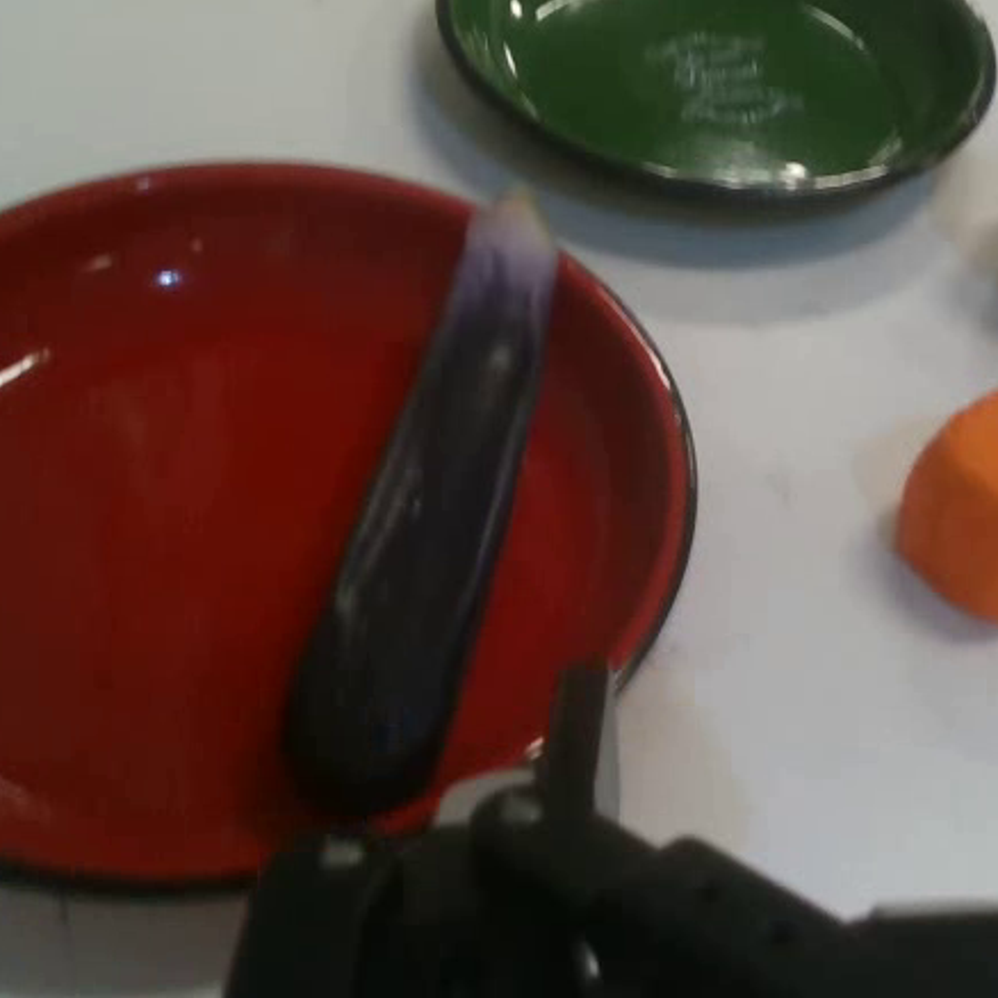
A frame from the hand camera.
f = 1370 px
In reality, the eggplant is 3.5 cm wide.
